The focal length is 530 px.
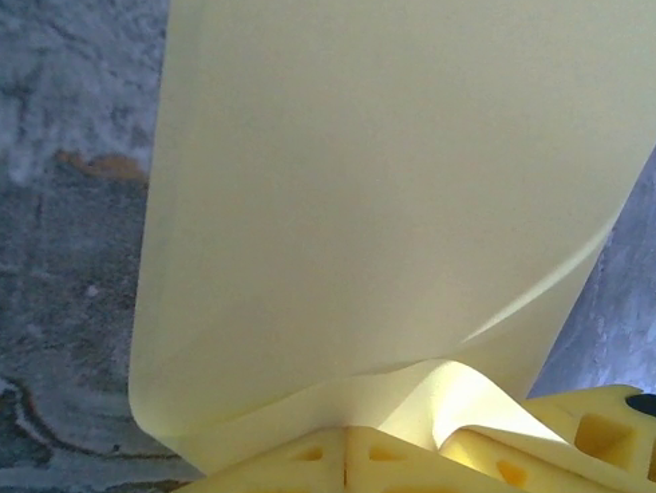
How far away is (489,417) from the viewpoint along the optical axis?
0.363ft

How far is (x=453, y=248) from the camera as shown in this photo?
3.51 inches

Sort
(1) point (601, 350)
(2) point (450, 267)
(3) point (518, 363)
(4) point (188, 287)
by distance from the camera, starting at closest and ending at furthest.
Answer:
(4) point (188, 287) → (2) point (450, 267) → (3) point (518, 363) → (1) point (601, 350)

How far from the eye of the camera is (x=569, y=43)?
0.282 ft

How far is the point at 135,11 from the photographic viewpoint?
47mm

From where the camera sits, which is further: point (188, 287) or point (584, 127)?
point (584, 127)

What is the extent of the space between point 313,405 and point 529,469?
43mm

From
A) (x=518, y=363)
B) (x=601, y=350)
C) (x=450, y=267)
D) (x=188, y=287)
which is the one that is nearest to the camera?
(x=188, y=287)

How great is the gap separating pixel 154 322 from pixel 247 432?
2.6 cm

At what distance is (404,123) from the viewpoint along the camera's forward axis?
71 millimetres

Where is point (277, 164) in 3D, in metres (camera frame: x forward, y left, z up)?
(0.062, 0.006, 0.010)

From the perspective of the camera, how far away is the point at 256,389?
0.075 meters

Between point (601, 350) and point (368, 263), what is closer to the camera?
point (368, 263)

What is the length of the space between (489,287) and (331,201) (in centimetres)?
4.6

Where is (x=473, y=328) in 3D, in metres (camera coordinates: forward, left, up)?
(0.104, -0.029, -0.016)

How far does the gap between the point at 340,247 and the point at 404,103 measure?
21 millimetres

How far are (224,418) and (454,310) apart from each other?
0.153 ft

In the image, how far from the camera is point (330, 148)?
6.6 cm

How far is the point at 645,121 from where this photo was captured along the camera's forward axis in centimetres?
11.4

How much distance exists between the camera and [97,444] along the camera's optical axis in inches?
2.46

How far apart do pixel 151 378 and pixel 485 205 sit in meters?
0.060

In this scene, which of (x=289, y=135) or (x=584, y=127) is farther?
(x=584, y=127)

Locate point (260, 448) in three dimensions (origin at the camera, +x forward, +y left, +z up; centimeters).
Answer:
(8.0, 1.0, -3.1)
